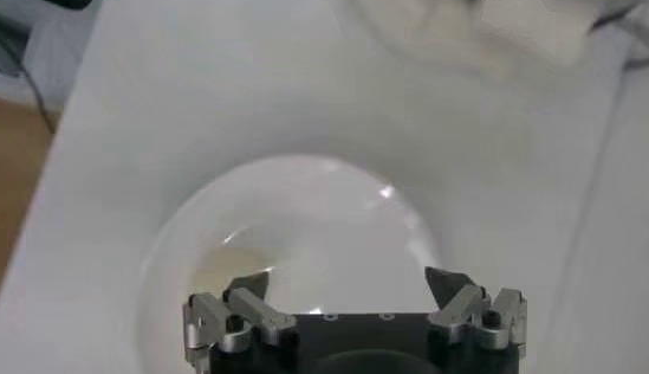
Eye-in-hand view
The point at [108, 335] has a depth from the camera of 14.6 in.
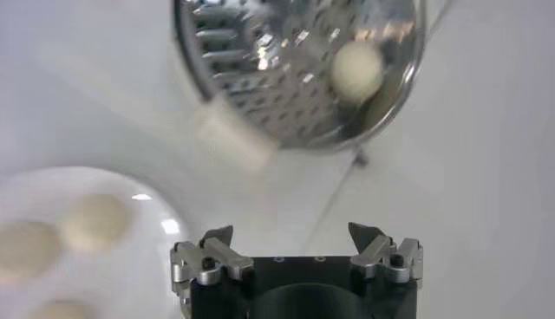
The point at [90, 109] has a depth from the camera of 15.8 in.
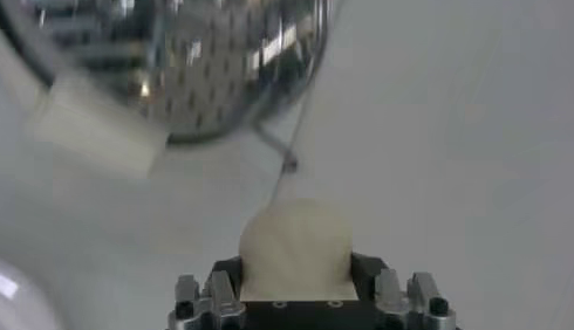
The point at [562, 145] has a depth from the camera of 35.1 in.
